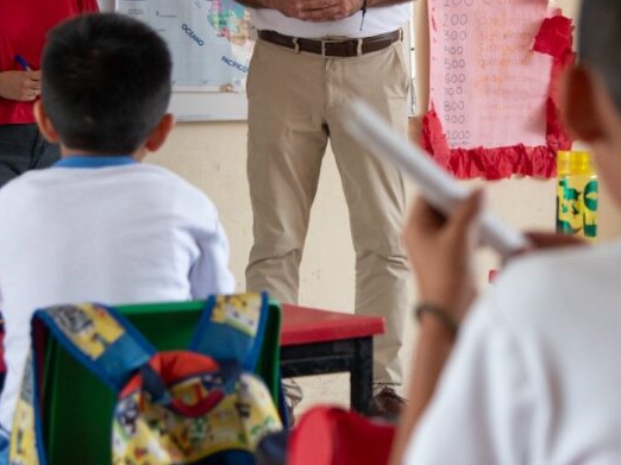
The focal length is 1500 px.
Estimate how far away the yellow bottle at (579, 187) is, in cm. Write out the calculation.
Edge pixels: (577, 146), (577, 236)
True size ≈ 30.1 cm
Size in the image = 236 - 146 = 90 px
Distance = focal length * true size / size in the image = 1500 * 30.1 / 90 = 501.7 cm
